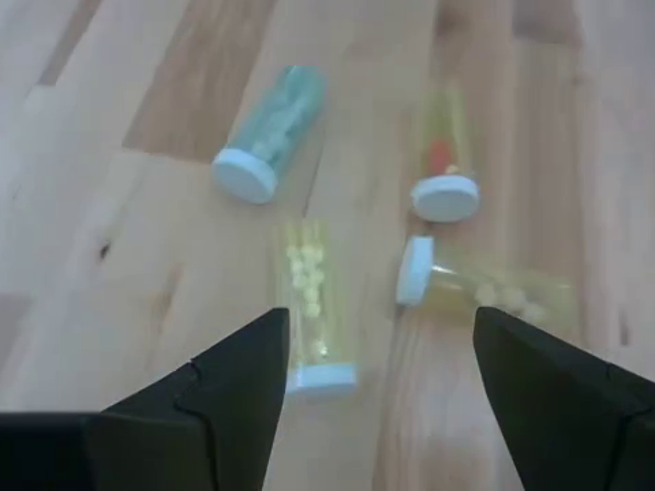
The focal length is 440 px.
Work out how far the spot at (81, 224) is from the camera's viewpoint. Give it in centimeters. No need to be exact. about 19 cm
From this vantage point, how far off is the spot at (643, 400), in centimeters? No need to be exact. about 6 cm
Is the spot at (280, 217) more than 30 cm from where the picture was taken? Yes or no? no
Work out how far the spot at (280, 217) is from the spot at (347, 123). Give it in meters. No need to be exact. about 0.06 m
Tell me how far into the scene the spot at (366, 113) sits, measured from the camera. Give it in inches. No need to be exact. about 8 in
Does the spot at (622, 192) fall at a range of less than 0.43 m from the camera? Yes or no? yes
